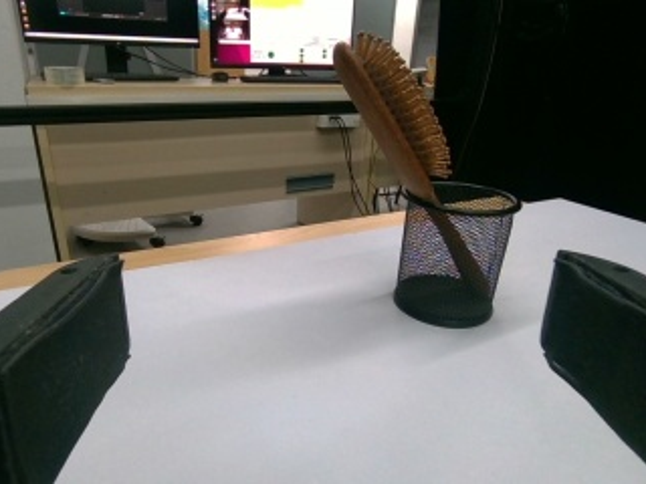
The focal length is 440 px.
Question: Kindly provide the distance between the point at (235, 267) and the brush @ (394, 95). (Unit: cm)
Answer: 23 centimeters

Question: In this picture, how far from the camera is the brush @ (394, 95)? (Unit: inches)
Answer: 12 inches

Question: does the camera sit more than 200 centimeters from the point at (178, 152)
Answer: Nope

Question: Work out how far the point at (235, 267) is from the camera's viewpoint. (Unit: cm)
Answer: 44 centimeters

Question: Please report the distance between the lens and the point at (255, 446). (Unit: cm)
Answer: 23 centimeters

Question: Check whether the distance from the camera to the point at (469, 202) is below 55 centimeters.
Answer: Yep

